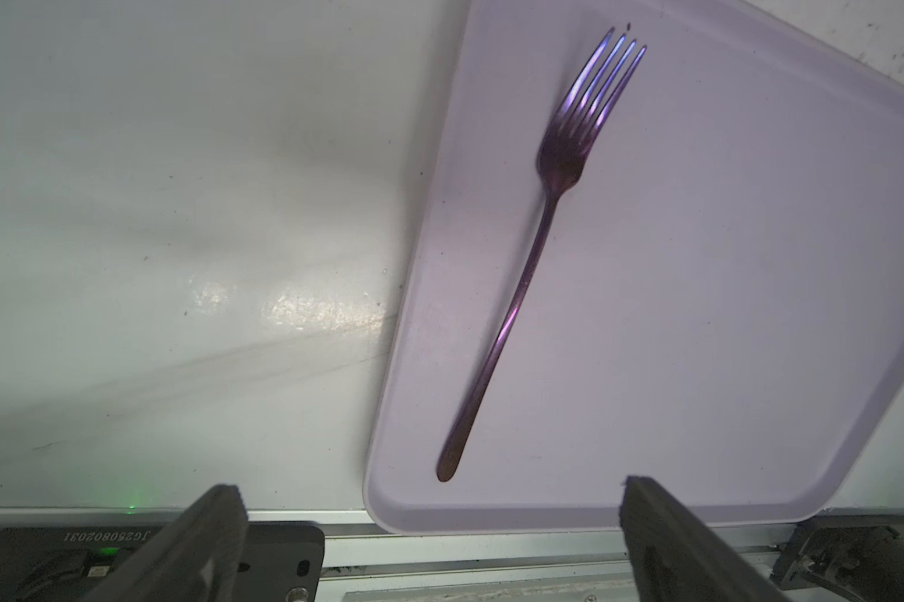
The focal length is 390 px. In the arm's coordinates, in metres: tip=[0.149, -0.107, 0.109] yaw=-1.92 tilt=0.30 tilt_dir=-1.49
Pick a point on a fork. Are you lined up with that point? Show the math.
Fork: at (578, 118)
Where the gripper would land: (352, 317)
Offset right in the picture ≈ 0.103 m
Offset up in the picture ≈ 0.082 m
Picture right, in the arm's axes = (cos(yaw), sin(yaw)) = (cos(-1.92), sin(-1.92)) = (-0.342, -0.940)
Picture up, in the arm's axes = (-sin(yaw), cos(yaw)) = (0.940, -0.342)
Move = offset right × picture right + offset up × picture up = 0.103 × (-0.342, -0.940) + 0.082 × (0.940, -0.342) = (0.042, -0.125) m
Goal = tip + move = (0.149, -0.107) + (0.042, -0.125) = (0.191, -0.232) m
Distance to move = √(0.042² + (-0.125)²) = 0.132 m
Lined up (within 0.02 m)? 0.132 ≥ 0.02, so no
